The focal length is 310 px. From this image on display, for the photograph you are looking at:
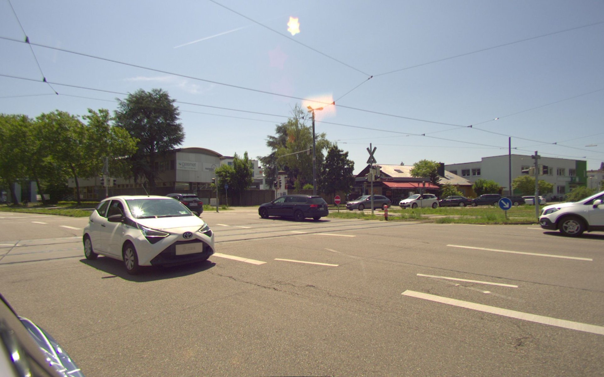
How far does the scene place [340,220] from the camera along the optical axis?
18784mm

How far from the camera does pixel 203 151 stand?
2166 inches

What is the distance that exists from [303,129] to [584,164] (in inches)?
2900

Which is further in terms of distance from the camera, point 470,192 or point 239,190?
point 470,192

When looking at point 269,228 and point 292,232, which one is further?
point 269,228

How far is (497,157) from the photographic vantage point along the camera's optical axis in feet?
211

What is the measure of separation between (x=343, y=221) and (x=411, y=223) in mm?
3938

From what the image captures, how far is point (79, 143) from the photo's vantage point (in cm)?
4805

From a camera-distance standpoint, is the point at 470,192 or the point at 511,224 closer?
the point at 511,224

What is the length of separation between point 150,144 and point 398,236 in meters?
46.4

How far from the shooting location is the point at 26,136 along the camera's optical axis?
167 feet

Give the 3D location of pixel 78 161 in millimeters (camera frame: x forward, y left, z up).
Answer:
(45190, 31498, 3648)

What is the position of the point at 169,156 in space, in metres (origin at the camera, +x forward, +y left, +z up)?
(51.66, 21.08, 4.95)

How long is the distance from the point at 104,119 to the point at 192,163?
15503mm

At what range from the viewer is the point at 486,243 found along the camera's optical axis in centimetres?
851

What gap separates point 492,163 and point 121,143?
6855cm

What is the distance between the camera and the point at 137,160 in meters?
46.8

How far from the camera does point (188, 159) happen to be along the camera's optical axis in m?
53.0

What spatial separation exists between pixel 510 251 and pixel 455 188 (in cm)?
4607

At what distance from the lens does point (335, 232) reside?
12109 millimetres

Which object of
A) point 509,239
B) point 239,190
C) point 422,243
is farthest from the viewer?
point 239,190

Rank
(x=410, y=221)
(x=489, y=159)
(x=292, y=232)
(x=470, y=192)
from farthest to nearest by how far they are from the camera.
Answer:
(x=489, y=159)
(x=470, y=192)
(x=410, y=221)
(x=292, y=232)

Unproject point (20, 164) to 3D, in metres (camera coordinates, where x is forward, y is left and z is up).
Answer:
(51.77, 45.68, 3.72)
